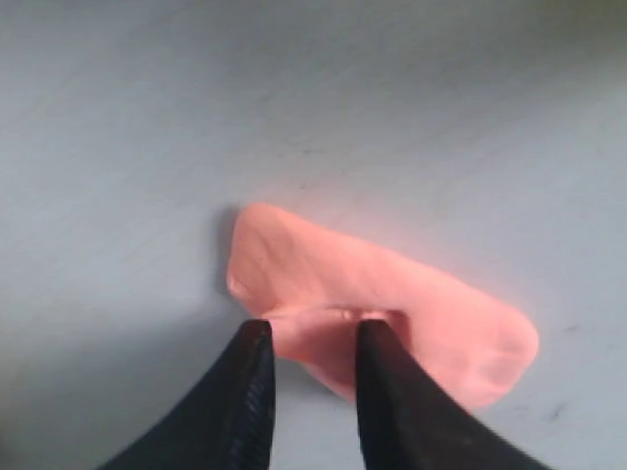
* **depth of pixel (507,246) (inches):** 5
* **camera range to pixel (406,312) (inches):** 5
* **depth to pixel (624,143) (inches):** 4
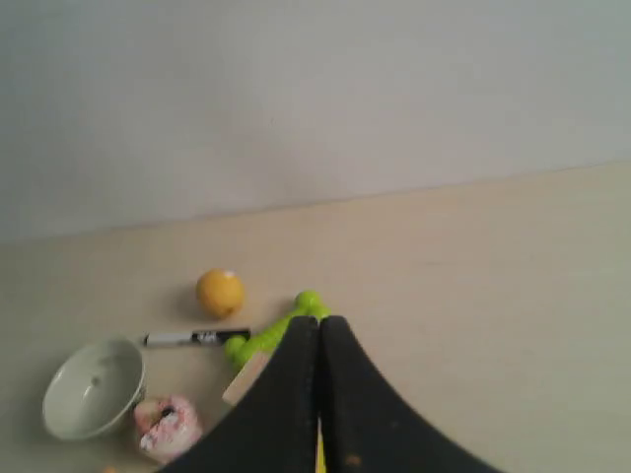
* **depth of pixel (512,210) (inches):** 26
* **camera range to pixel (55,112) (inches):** 27
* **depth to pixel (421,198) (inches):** 28
